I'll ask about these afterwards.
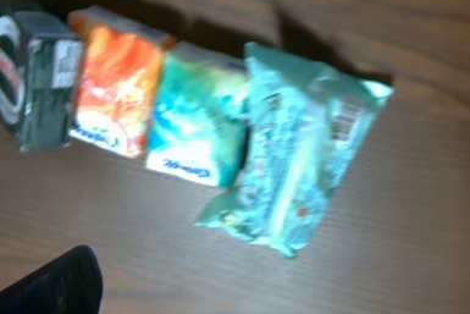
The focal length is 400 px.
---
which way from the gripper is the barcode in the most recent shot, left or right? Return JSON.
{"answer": "right"}
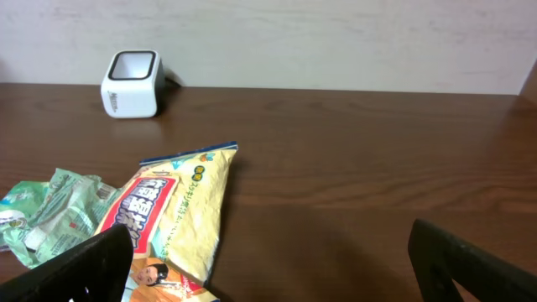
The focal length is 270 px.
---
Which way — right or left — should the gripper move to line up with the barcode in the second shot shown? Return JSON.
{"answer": "left"}
